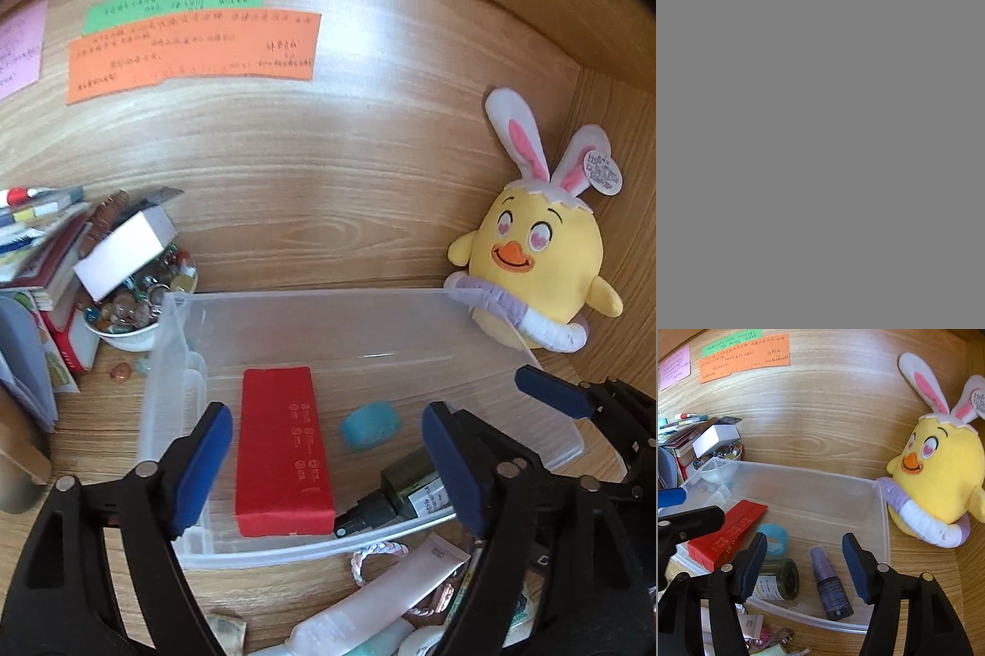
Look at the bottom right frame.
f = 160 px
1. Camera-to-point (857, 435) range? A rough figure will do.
Point (857, 435) appears at a camera distance of 27 cm.
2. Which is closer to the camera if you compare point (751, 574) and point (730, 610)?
The nearer to the camera, of point (751, 574) and point (730, 610), is point (730, 610).
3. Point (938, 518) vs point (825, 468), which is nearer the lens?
Between point (938, 518) and point (825, 468), the one closer to the camera is point (938, 518).
